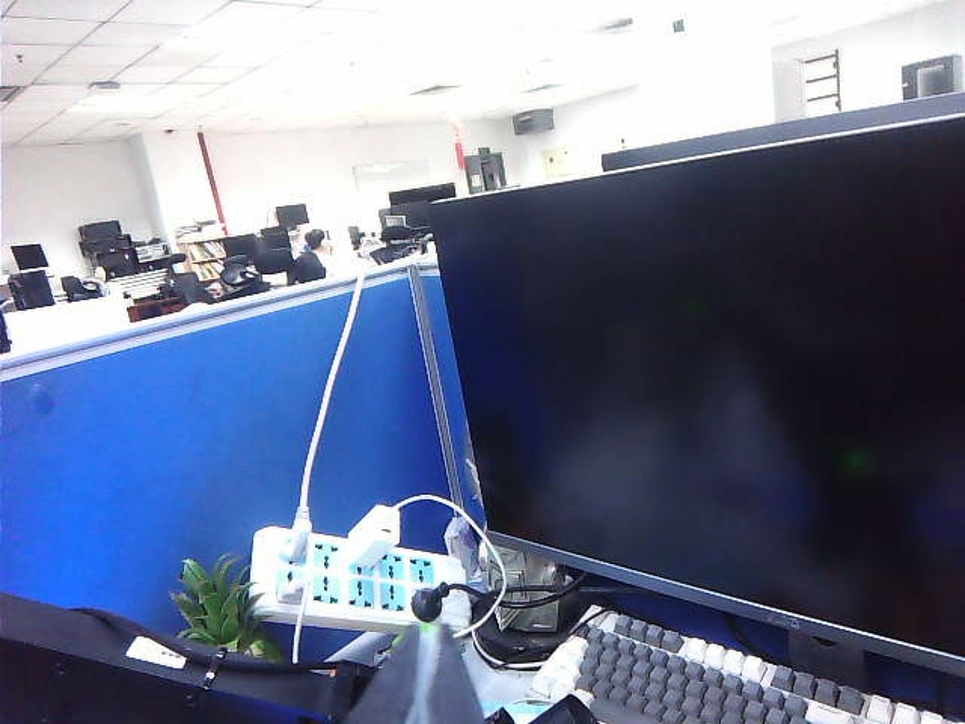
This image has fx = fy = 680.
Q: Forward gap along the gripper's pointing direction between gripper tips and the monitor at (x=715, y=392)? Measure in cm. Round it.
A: 36 cm
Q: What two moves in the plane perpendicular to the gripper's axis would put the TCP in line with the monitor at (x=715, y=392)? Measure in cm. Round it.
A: right 17 cm, down 21 cm
